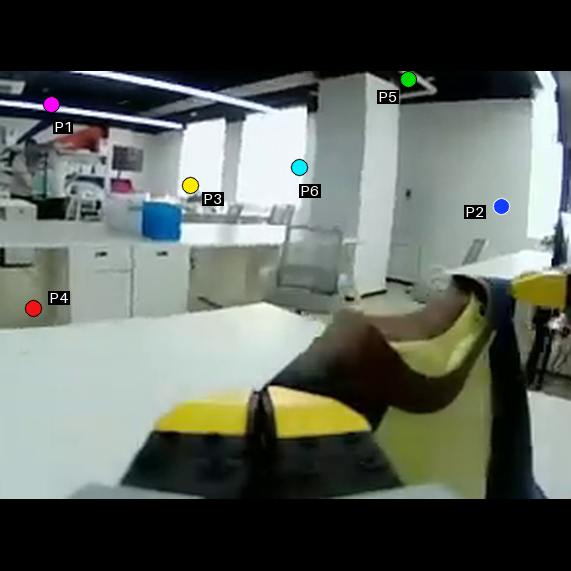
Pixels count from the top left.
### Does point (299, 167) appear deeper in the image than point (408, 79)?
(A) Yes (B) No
A

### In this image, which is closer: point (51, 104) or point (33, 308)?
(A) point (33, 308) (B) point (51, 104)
A

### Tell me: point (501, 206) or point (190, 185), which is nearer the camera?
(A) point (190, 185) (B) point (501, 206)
B

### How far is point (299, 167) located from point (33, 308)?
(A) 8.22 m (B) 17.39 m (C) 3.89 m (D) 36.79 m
C

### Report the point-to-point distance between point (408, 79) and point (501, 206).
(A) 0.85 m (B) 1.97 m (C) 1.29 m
B

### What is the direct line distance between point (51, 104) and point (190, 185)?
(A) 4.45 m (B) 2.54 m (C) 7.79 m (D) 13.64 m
B

